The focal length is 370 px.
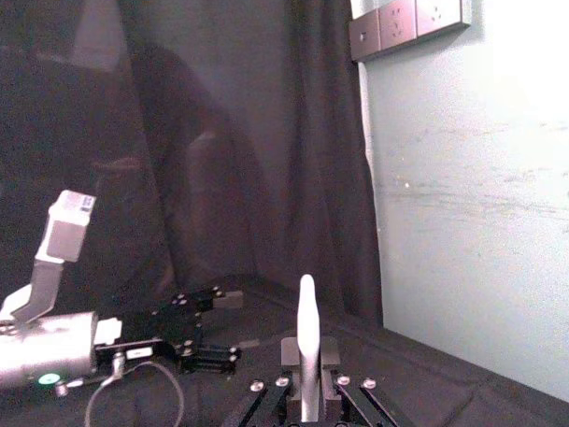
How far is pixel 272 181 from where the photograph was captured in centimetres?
88.3

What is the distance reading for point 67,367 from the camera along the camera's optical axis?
1.064 feet

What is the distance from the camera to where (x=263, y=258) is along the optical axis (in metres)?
0.916

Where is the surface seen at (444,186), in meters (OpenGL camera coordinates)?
(0.336, 0.057, -0.772)

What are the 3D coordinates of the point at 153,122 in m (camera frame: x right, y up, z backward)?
(-0.273, 0.189, -0.764)

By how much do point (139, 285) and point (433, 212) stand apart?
659mm

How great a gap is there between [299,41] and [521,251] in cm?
63.9

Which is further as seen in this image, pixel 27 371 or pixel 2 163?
pixel 2 163

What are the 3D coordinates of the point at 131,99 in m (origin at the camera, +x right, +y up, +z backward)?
(-0.308, 0.230, -0.735)

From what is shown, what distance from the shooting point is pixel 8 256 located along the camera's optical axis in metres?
0.679

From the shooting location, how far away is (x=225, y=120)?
82.9cm

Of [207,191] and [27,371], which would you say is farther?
[207,191]

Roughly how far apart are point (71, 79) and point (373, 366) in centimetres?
71.5

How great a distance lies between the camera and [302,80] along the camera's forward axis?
85.9 cm

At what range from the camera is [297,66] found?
85.1 cm

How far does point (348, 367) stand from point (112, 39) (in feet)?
2.340

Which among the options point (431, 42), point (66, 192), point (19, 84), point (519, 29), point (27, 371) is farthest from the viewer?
point (431, 42)

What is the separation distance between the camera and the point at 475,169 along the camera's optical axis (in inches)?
28.09

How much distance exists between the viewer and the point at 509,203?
67.3 centimetres

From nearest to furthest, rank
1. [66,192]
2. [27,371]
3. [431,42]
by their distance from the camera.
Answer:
[66,192], [27,371], [431,42]

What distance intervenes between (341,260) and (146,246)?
0.467 metres

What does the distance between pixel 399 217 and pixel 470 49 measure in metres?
0.379

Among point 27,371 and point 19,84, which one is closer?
point 27,371
